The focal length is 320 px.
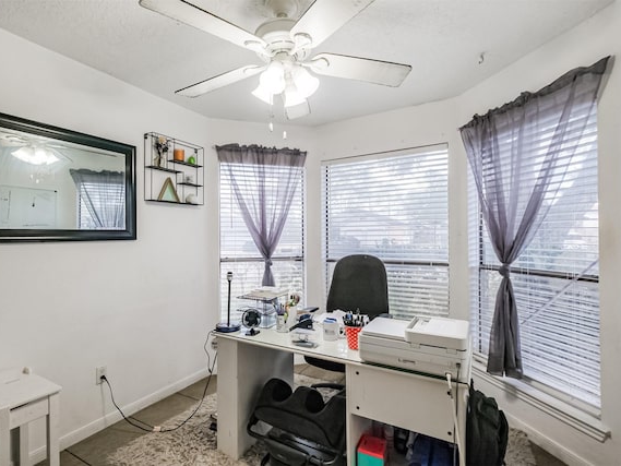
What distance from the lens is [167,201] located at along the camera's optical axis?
262 centimetres

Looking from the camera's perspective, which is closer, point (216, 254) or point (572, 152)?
point (572, 152)

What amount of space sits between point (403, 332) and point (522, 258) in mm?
1149

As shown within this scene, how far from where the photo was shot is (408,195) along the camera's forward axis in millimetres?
2935

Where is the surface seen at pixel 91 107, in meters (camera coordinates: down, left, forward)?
(-0.86, 1.51, 2.12)

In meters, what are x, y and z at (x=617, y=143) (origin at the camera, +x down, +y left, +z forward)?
(-0.44, -1.51, 1.62)

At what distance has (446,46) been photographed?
6.46 feet

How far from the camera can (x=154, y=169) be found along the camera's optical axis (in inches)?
100.0

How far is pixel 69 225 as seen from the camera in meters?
1.96

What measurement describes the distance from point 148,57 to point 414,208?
7.76 ft

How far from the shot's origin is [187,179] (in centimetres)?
281

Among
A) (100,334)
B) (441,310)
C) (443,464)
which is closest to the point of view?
(443,464)

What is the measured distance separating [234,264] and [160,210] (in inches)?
34.9

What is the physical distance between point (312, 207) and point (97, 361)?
2.24 metres

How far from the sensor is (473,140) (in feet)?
8.03

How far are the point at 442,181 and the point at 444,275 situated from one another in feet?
2.67

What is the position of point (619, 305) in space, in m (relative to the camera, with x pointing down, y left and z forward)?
(0.36, -1.52, 1.62)

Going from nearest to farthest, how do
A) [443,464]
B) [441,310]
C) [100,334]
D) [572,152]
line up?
1. [443,464]
2. [572,152]
3. [100,334]
4. [441,310]

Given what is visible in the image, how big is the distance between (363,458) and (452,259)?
1726mm

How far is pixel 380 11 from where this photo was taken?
163cm

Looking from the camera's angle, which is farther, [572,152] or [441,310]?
[441,310]

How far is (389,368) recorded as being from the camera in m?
1.50

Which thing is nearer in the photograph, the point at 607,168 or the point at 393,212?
the point at 607,168
